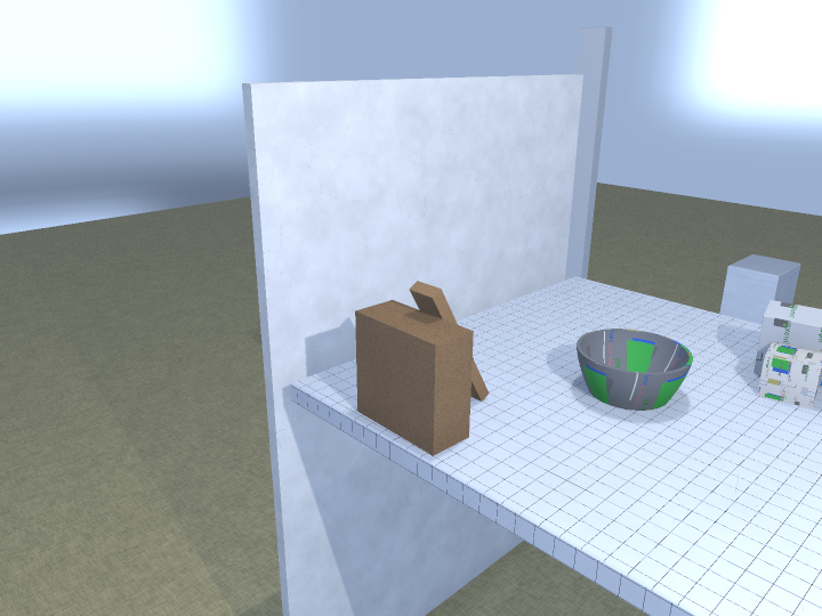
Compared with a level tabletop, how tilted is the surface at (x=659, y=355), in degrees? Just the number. 72
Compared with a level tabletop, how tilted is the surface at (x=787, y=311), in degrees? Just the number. 12
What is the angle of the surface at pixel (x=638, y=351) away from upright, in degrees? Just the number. 19
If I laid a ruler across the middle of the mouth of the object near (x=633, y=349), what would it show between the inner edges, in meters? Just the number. 0.138
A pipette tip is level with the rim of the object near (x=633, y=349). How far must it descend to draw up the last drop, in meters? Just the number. 0.058
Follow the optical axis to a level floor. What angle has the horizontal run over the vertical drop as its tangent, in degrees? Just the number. 69
